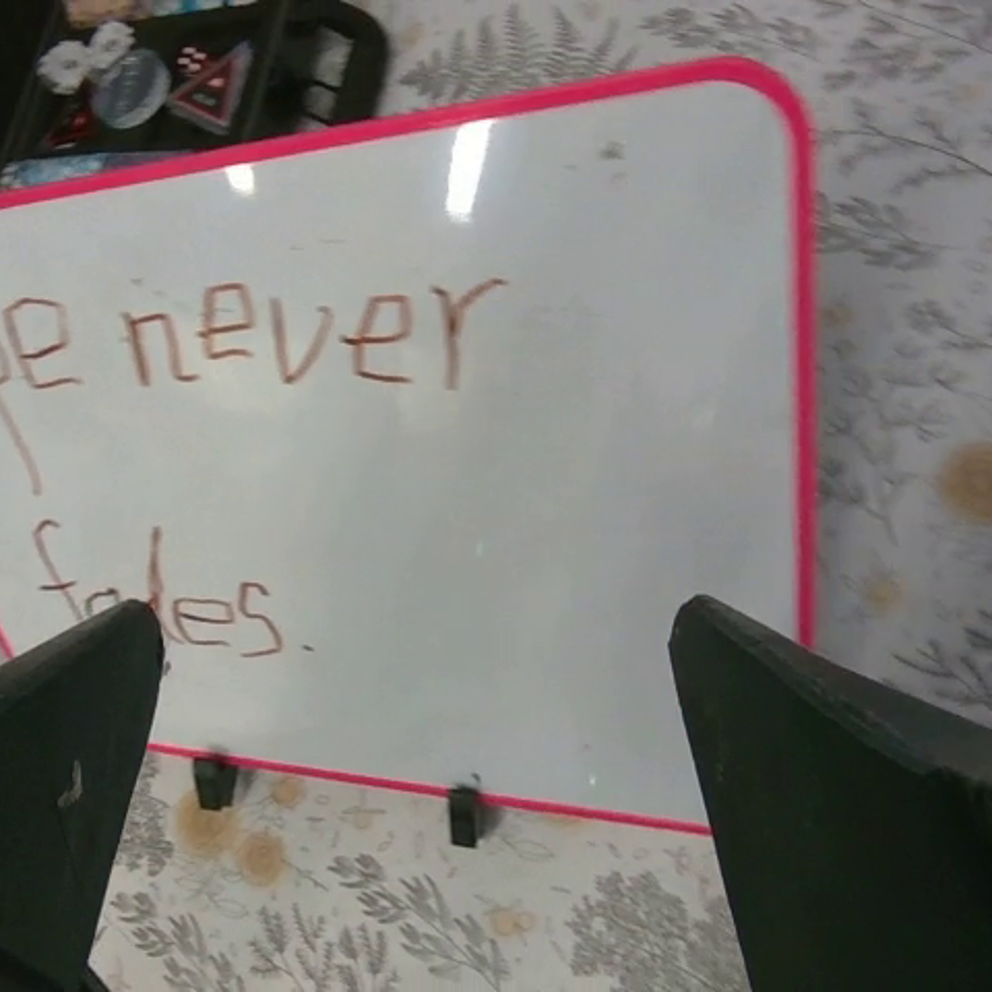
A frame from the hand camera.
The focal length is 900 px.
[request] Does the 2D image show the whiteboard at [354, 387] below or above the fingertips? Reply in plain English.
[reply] In the 2D image, the whiteboard at [354, 387] is above the fingertips.
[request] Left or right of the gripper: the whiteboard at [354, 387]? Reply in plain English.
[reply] It's left for the whiteboard.
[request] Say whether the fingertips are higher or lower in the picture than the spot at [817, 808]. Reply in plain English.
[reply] The fingertips are higher in the picture.
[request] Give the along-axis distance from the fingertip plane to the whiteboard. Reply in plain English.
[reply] About 16.1 cm along the axis.
